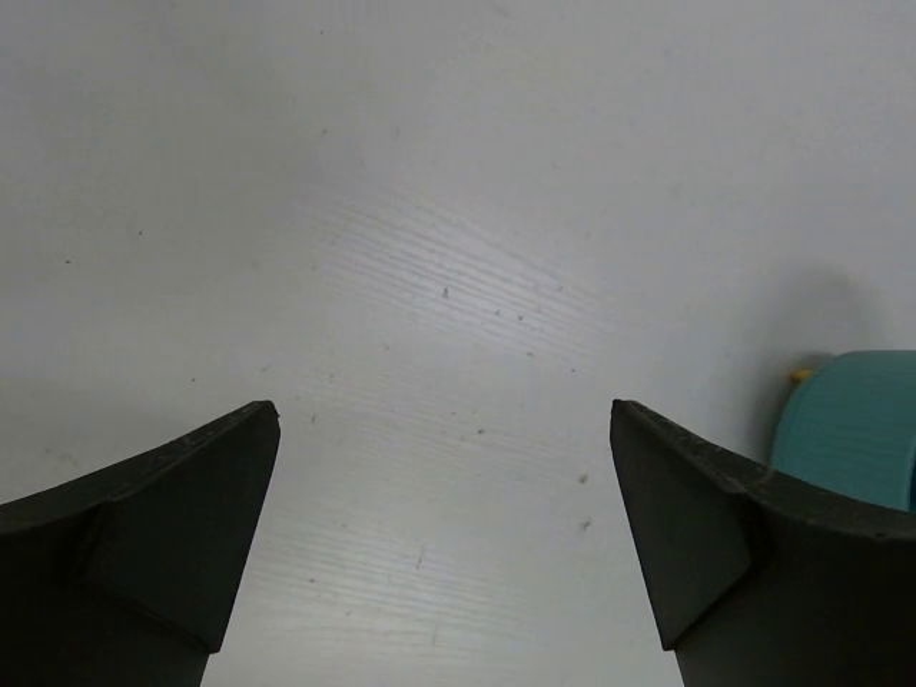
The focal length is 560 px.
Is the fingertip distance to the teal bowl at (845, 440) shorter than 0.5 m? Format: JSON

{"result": true}

